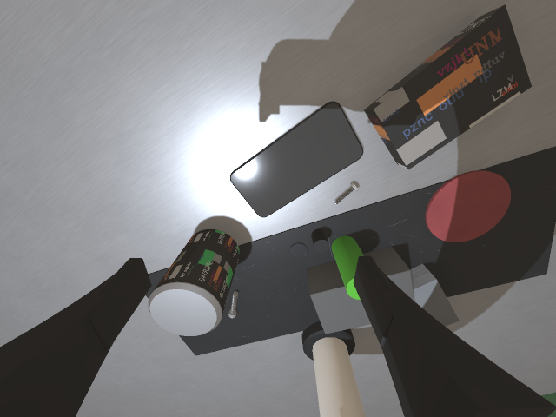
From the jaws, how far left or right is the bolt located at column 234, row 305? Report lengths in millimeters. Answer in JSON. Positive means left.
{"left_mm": 57}
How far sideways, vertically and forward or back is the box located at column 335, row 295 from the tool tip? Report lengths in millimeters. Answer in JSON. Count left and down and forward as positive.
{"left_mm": -87, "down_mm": 159, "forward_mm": 131}
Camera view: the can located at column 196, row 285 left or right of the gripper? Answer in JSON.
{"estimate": "left"}
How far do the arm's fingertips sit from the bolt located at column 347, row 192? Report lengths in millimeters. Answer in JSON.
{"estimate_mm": 209}
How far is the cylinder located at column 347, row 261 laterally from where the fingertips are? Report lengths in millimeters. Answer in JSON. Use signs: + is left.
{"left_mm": -95}
